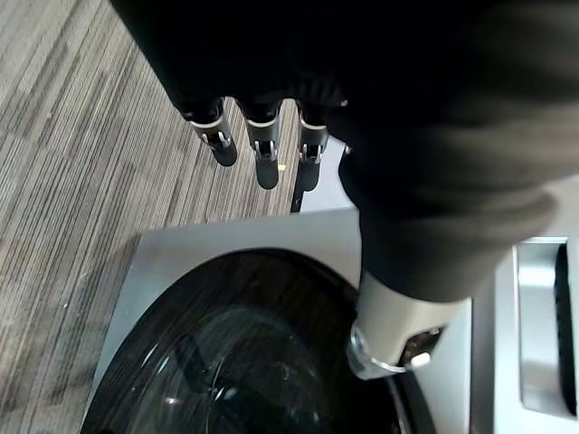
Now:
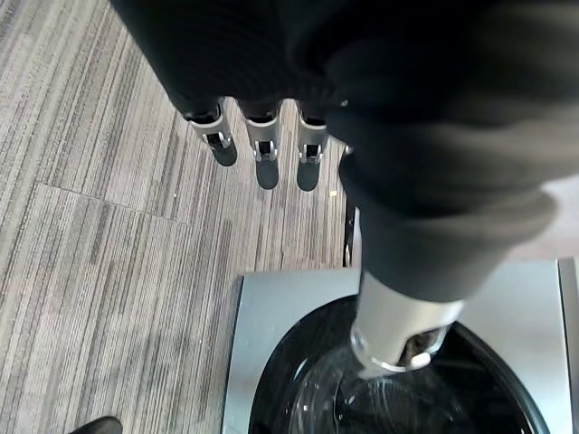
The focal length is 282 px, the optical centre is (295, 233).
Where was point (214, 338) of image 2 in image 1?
[89, 304]
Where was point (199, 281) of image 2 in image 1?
[73, 230]
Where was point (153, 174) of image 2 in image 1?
[19, 82]
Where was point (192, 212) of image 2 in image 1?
[73, 142]
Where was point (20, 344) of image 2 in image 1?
out of view
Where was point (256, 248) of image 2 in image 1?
[168, 205]
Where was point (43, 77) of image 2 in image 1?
out of view
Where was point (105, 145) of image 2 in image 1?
out of view
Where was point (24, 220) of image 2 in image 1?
out of view
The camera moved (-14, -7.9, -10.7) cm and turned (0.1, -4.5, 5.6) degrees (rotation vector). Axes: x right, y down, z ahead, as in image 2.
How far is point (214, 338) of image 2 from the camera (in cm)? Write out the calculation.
Match in image 1: (89, 304)
Lens distortion: small
Corrected for the turn = (89, 304) rotated by (-0.1, 4.5, -5.6) degrees = (128, 319)
Shift in x = 128 - 214 = -86 px
Pixels from centre = 128 - 295 = -167 px
Depth = (focal length × move right - pixels from centre × move ahead) / shift = (282 × (-14) - (-167) × (-10.7)) / (-86) = (-3948 - 1786.9) / (-86) = -5734.9 / (-86) = 66.7 cm
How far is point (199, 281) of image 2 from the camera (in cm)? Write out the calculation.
Match in image 1: (73, 230)
Lens distortion: small
Corrected for the turn = (73, 230) rotated by (-0.1, 4.5, -5.6) degrees = (108, 250)
Shift in x = 108 - 199 = -91 px
Pixels from centre = 108 - 295 = -187 px
Depth = (focal length × move right - pixels from centre × move ahead) / shift = (282 × (-14) - (-187) × (-10.7)) / (-91) = (-3948 - 2000.9) / (-91) = -5948.9 / (-91) = 65.4 cm
